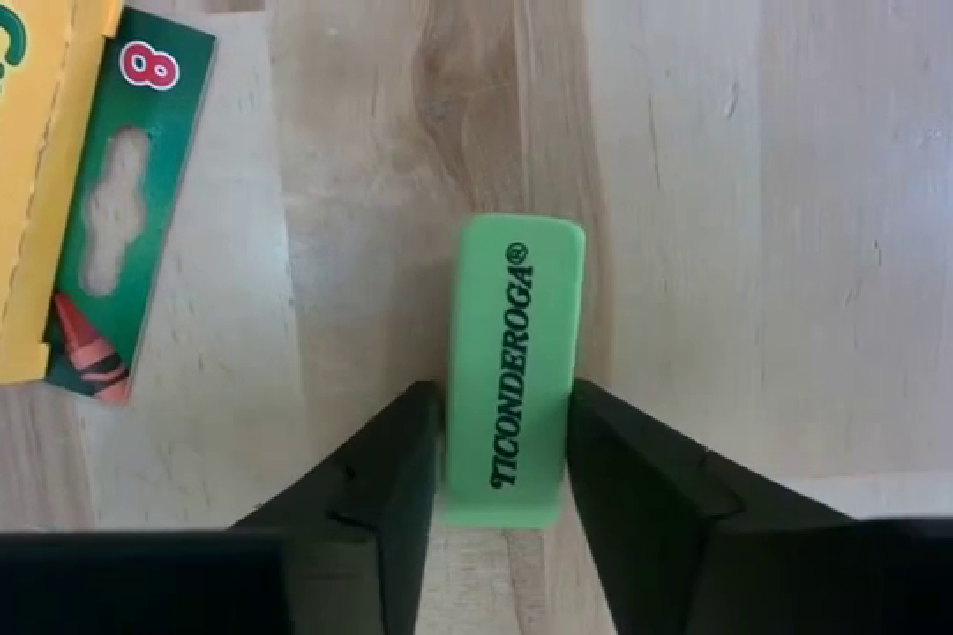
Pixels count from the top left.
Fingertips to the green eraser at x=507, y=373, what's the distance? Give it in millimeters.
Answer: approx. 13 mm
